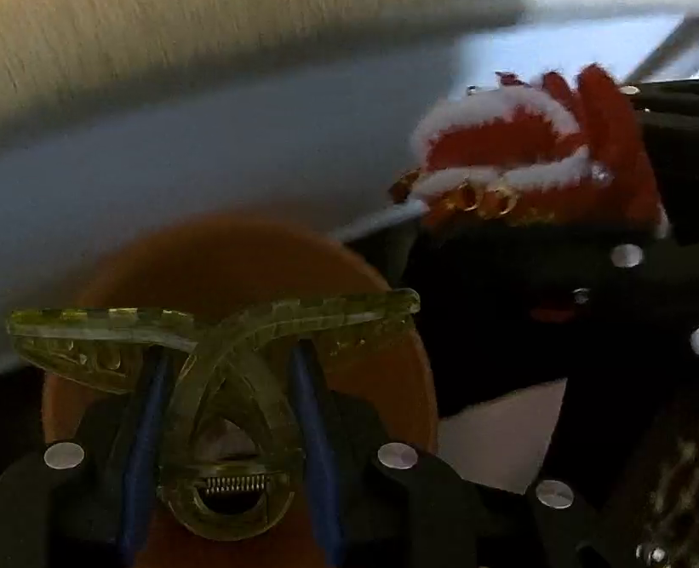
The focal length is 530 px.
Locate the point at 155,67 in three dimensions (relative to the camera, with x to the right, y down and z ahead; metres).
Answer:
(-0.049, -0.056, 0.121)

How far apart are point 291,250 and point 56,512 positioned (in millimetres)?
289

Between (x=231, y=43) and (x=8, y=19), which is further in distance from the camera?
(x=231, y=43)

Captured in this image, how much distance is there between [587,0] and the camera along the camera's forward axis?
217 mm

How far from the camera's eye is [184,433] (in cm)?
10.0

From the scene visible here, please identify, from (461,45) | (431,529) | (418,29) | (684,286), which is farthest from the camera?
(461,45)

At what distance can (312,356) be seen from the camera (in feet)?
0.365

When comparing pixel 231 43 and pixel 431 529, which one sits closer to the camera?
pixel 431 529

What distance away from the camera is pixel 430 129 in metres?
0.121

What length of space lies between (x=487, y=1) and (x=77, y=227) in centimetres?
21.7

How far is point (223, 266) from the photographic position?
0.363 metres

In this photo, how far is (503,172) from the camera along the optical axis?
11.5cm

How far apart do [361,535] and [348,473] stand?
0.48 inches

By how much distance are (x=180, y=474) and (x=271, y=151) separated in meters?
0.198

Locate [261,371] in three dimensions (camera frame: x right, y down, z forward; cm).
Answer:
(-1.8, 1.8, 10.7)

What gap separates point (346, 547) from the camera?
0.072 metres

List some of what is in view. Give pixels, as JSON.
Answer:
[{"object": "orange round bin", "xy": [256, 549]}]

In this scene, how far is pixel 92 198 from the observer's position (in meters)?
0.217
